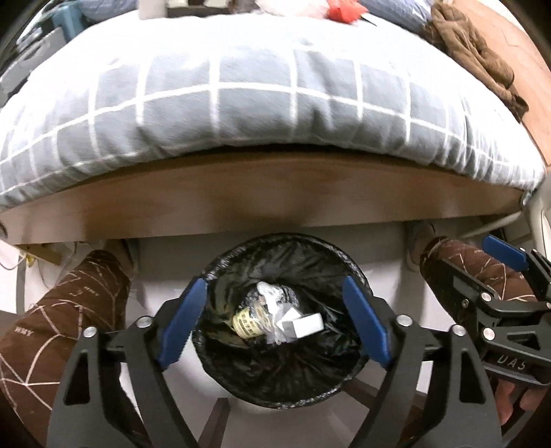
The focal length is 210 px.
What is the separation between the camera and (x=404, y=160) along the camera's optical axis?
197mm

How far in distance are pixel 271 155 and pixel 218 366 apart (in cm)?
29.0

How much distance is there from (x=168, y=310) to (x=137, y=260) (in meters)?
0.578

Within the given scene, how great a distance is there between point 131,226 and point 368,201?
1.140 ft

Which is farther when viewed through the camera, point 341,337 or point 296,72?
point 341,337

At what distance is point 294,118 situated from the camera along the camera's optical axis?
0.121 m

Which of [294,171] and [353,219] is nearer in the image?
[294,171]

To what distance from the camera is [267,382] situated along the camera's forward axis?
27.9 cm

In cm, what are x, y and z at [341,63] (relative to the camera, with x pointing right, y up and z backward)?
(4.6, 11.1, -10.7)

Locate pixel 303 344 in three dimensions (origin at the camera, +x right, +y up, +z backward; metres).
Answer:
(0.069, -0.266, -0.425)

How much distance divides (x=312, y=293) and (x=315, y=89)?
0.426 m

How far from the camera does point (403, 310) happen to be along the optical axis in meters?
0.552

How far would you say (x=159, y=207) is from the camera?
0.230 m

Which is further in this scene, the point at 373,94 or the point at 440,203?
the point at 440,203

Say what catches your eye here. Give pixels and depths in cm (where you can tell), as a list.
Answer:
- small white box (306,326): 42.4 cm
- brown garment (472,51)
- round trash bin (234,255): 30.7 cm
- yellow-labelled tape roll (246,322): 43.9 cm
- grey checked duvet (258,103): 11.1 cm

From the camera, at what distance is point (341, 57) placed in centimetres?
10.6

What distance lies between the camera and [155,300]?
0.504 m

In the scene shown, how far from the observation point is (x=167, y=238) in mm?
566
